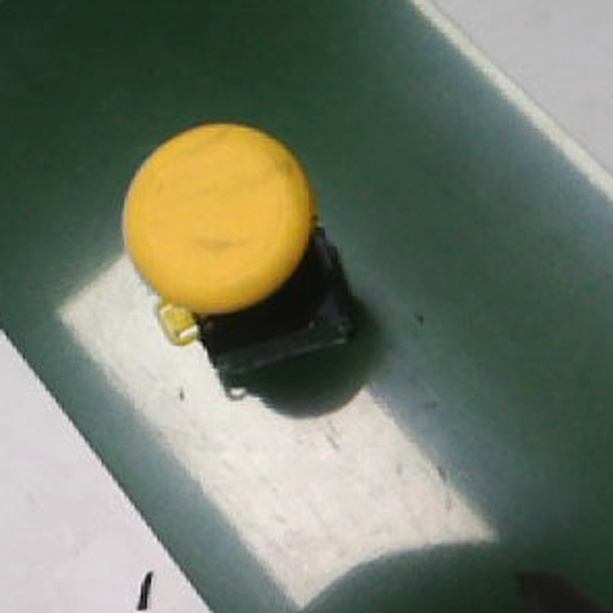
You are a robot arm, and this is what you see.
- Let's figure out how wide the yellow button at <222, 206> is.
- approx. 3.7 cm
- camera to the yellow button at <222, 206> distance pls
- approx. 19.5 cm
